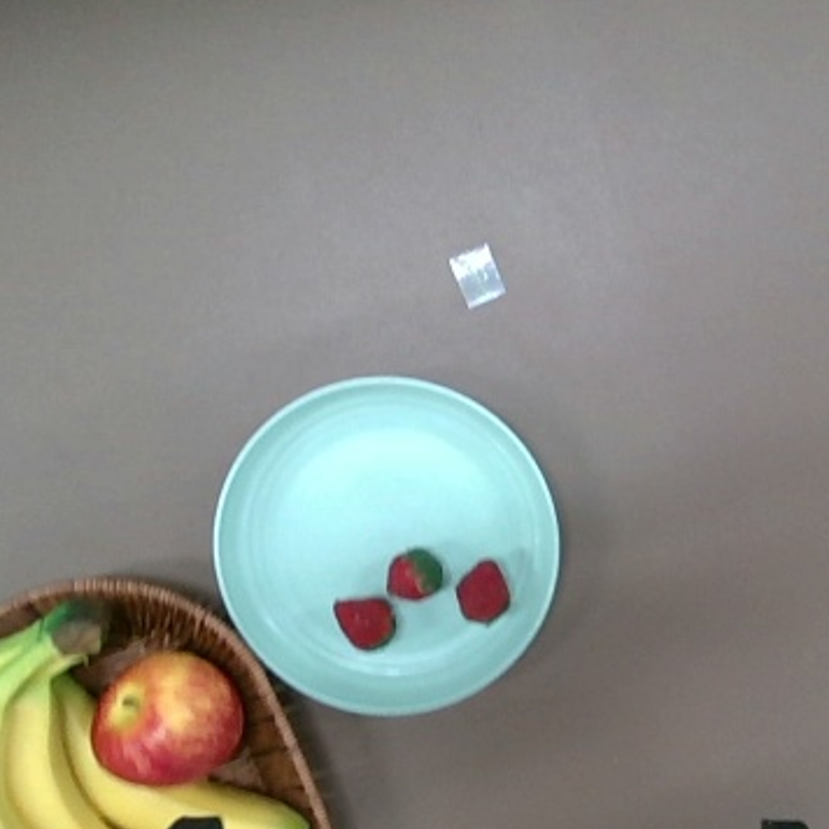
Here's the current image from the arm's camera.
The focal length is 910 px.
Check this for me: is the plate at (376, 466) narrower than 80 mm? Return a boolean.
False
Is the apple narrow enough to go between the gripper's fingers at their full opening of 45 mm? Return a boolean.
False
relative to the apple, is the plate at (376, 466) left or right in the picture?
Right.
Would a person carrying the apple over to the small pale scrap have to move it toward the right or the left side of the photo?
Right.
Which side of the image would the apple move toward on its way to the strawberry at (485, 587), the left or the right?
Right.
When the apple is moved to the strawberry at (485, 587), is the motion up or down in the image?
Up.
